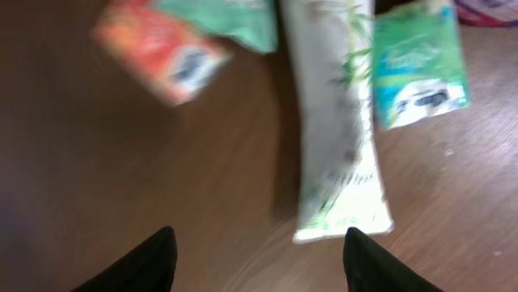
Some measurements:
The lateral offset of the white tube from the gripper fingertips is 5.9 cm to the right.
To face the green-and-white packet head-on, the hand should translate 10.2 cm to the right and 5.1 cm up.
In the end effector frame, the vertical misalignment between the approach axis and the orange carton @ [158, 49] is 5.6 cm up.
